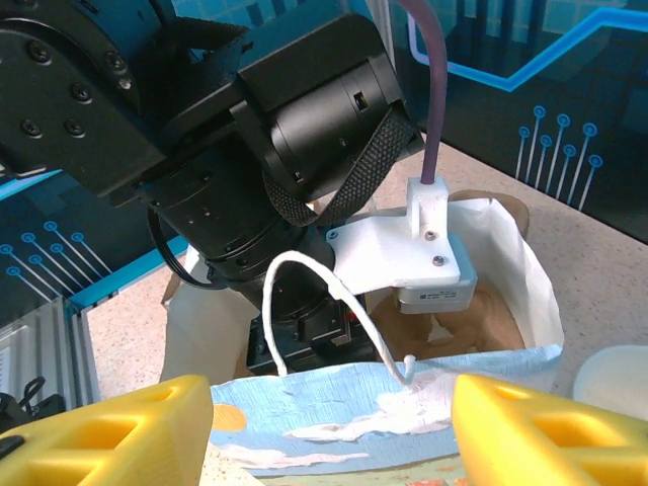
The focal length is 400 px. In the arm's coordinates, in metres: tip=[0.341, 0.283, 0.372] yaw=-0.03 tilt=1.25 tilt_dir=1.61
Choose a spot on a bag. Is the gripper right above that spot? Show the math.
Bag: pixel (360, 415)
Spot straight below the gripper: below the image
Gap right in the image ≈ -0.009 m
Gap up in the image ≈ 0.046 m
Image right, in the arm's axes = (cos(yaw), sin(yaw)) = (cos(-0.03), sin(-0.03)) = (1.000, -0.030)
Image up, in the arm's axes = (-sin(yaw), cos(yaw)) = (0.030, 1.000)
Move = gap right * image right + gap up * image up = -0.009 * (1.000, -0.030) + 0.046 * (0.030, 1.000) = (-0.008, 0.046) m
Goal = tip + move = (0.341, 0.283) + (-0.008, 0.046) = (0.333, 0.329) m
Length of the move = sqrt((-0.008)^2 + 0.046^2) = 0.047 m
Lined up (within 0.02 m)? 0.047 >= 0.02, so no
